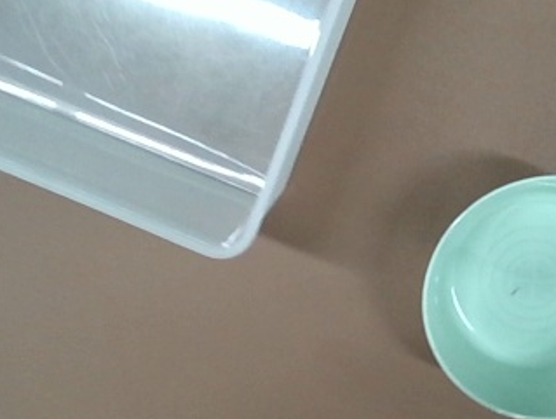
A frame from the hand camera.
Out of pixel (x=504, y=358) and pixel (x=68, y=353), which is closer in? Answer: pixel (x=504, y=358)
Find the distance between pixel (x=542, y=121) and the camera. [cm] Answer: about 33.2 cm
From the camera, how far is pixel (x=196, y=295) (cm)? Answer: about 38.2 cm
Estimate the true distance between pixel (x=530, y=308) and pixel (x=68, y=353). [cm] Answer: about 26.2 cm
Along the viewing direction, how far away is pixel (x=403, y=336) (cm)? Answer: about 36.3 cm
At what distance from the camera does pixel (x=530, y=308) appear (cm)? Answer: about 34.6 cm
